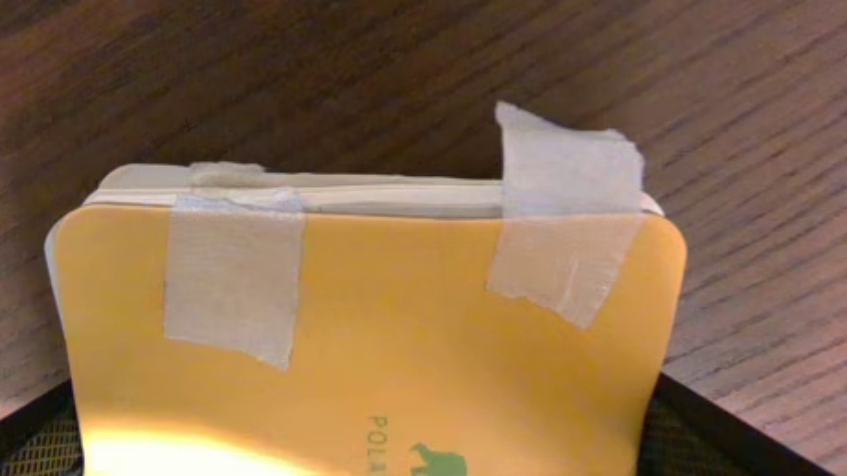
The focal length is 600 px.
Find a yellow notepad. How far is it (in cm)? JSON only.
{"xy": [375, 383], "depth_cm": 7.6}
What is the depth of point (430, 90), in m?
0.086
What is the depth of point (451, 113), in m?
0.087
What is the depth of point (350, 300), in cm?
7.4
